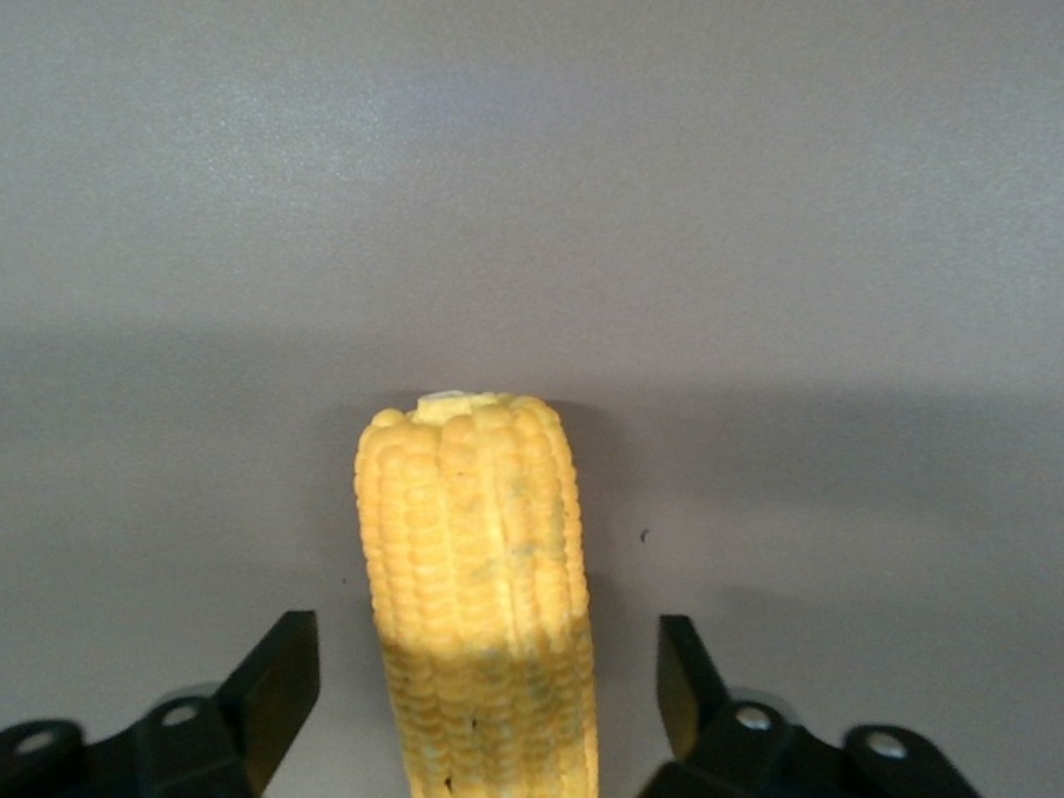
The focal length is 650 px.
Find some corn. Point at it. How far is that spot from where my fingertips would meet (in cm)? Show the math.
Where the fingertips would meet: at (493, 635), depth ≈ 16.4 cm
Corn: at (463, 477), depth ≈ 13.0 cm
Forward = object depth - fingertip depth = 13.0 - 16.4 = -3.4 cm
Right of the fingertips ≈ -0.4 cm
Down from the fingertips ≈ -4.4 cm
Total distance = sqrt(forward^2 + right^2 + down^2) = sqrt((-3.4)^2 + (-0.4)^2 + (-4.4)^2) = 5.6 cm
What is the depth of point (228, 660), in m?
0.19
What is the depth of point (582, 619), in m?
0.15
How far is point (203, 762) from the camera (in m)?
0.10
